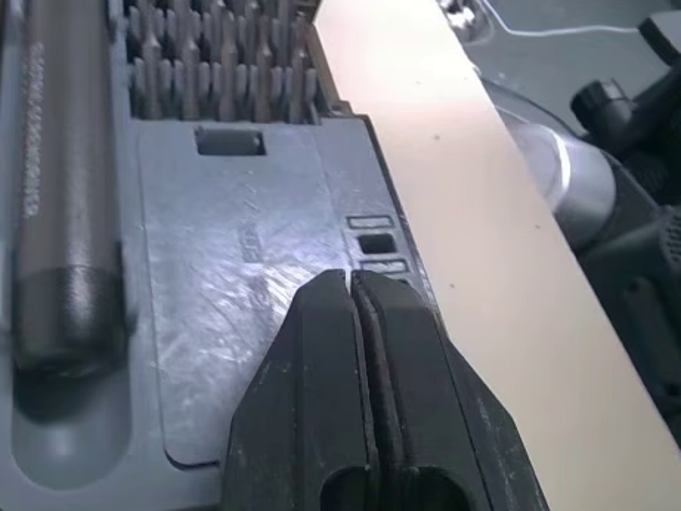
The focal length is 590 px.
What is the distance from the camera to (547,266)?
15.0 centimetres

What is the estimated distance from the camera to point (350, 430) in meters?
0.062

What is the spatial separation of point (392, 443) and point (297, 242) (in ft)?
0.197

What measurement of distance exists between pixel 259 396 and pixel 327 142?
7.8cm

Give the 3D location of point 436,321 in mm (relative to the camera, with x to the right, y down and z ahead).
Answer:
(12, 8, 77)

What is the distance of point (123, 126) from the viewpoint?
11.6 cm

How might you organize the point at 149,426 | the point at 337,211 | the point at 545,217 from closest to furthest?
the point at 149,426
the point at 337,211
the point at 545,217

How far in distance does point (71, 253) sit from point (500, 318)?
9.2 cm

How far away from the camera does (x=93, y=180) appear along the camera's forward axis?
10.1cm

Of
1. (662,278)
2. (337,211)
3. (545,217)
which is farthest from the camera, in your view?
(662,278)

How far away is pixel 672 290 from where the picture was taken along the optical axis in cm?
24.4

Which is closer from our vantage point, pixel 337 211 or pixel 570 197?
pixel 337 211

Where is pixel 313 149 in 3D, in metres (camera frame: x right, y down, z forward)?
(-0.006, -0.024, 0.131)

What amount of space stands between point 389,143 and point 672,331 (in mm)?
160

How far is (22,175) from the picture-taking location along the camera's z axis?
3.90 inches

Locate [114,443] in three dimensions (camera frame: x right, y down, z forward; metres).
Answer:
(-0.034, 0.028, 0.085)

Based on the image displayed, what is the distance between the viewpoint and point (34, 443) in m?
0.083

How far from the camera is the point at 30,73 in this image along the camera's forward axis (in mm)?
111

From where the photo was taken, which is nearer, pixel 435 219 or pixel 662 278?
pixel 435 219

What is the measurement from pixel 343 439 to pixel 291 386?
0.010 metres

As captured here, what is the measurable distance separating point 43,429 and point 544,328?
107mm

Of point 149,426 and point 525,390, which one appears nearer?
point 149,426

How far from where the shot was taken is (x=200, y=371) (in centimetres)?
9.4
